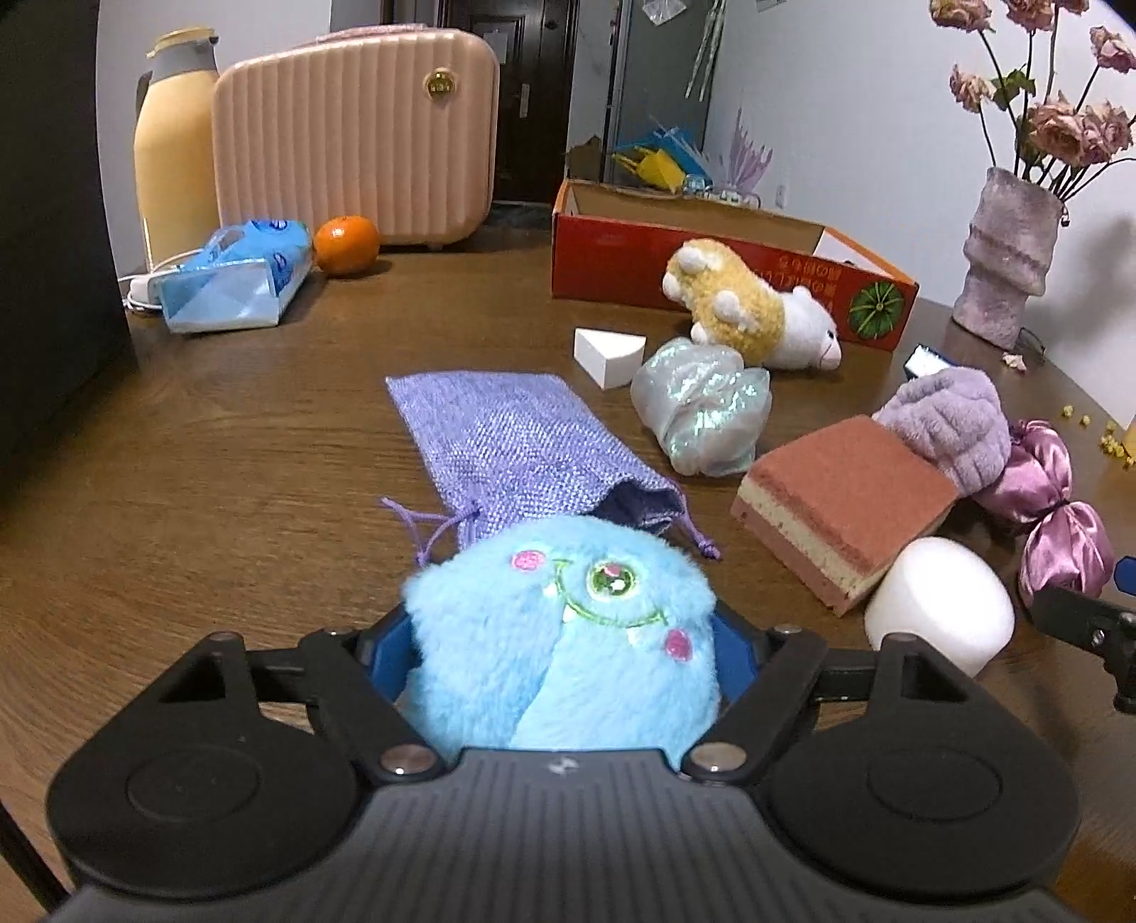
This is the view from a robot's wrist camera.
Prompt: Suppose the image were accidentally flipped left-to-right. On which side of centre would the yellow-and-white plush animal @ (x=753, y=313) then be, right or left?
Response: left

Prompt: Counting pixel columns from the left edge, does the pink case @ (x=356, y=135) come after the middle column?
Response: no

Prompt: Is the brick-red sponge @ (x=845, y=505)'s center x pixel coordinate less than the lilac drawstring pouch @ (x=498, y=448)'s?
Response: no

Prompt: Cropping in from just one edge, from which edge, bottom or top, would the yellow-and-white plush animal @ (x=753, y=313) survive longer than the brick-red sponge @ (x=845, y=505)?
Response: bottom

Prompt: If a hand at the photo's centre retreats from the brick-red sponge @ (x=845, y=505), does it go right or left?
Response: left

